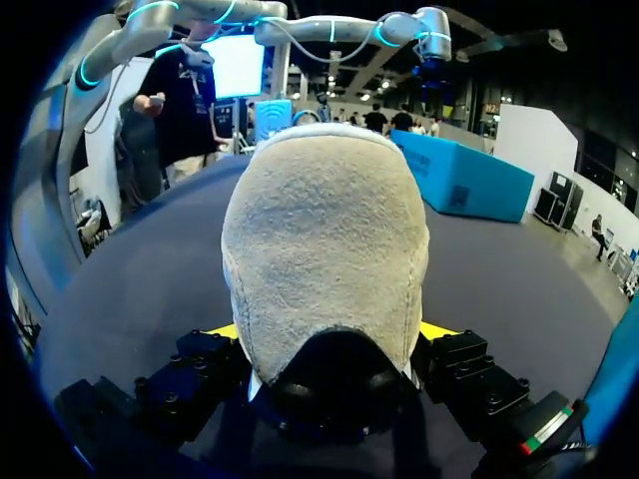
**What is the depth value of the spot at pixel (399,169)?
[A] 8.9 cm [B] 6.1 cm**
B

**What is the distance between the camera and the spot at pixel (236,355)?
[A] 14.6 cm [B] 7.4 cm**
B

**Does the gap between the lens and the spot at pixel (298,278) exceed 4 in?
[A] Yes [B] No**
B

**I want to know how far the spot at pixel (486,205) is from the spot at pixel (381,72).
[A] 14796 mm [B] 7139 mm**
B

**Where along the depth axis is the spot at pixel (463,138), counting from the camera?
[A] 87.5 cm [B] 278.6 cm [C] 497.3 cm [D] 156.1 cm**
C

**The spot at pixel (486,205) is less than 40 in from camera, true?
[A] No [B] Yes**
B

